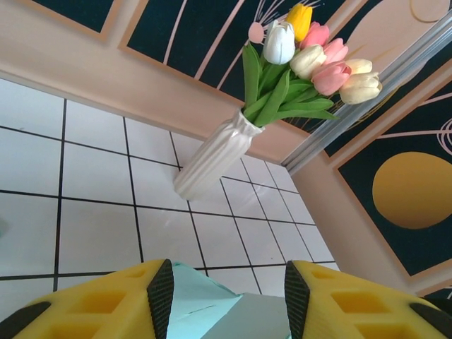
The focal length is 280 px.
Say whether the vase is less than 0.6 meters from the pincer tips. Yes or no?
yes
